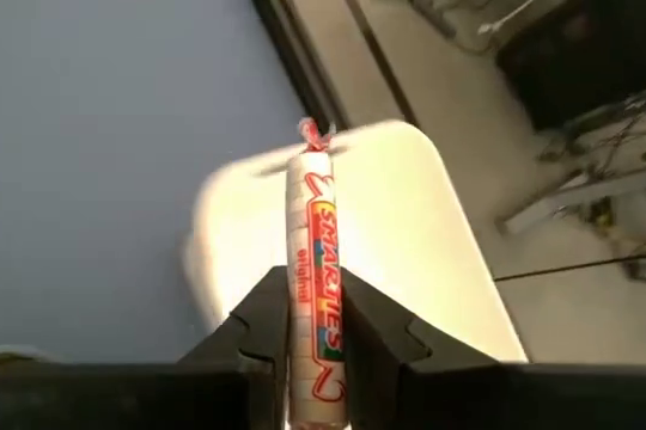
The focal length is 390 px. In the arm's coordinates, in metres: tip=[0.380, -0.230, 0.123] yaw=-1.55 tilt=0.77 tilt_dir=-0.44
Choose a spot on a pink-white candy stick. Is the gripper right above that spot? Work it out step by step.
Pink-white candy stick: at (315, 228)
Going straight down, the gripper lands at: (203, 313)
Offset right in the picture ≈ -0.010 m, after correcting for the viewing angle (in raw pixels, the point is right of the landing spot)
Offset up in the picture ≈ 0.009 m
Picture right, in the arm's axes = (cos(yaw), sin(yaw)) = (cos(-1.55), sin(-1.55)) = (0.021, -1.000)
Picture up, in the arm's axes = (-sin(yaw), cos(yaw)) = (1.000, 0.021)
Move = offset right * picture right + offset up * picture up = -0.010 * (0.021, -1.000) + 0.009 * (1.000, 0.021) = (0.009, 0.010) m
Target = tip + move = (0.380, -0.230) + (0.009, 0.010) = (0.389, -0.220) m
Length of the move = sqrt(0.009^2 + 0.010^2) = 0.013 m
Lined up (within 0.02 m)? 0.013 < 0.02, so yes
